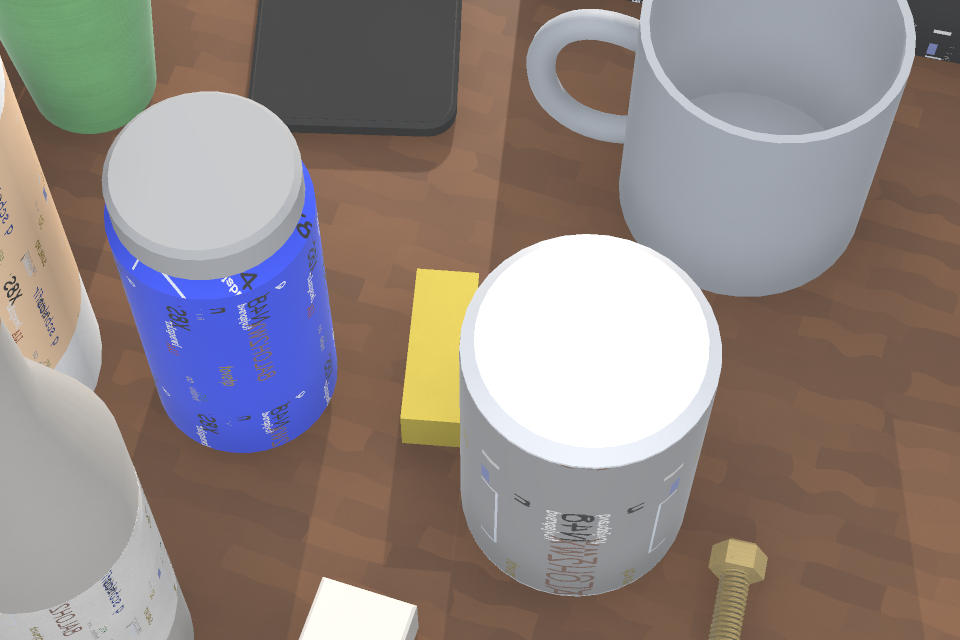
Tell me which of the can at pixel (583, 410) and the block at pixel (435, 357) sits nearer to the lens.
The can.
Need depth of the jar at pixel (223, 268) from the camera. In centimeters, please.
52.9 centimeters.
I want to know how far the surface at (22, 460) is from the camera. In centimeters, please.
44.8 centimeters.
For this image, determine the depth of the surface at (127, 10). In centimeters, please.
64.2 centimeters.
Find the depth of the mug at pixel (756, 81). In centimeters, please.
69.5 centimeters.
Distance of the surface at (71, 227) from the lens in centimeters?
67.8 centimeters.
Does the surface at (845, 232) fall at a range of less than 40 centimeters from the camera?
No.
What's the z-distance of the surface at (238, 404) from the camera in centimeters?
59.8 centimeters.
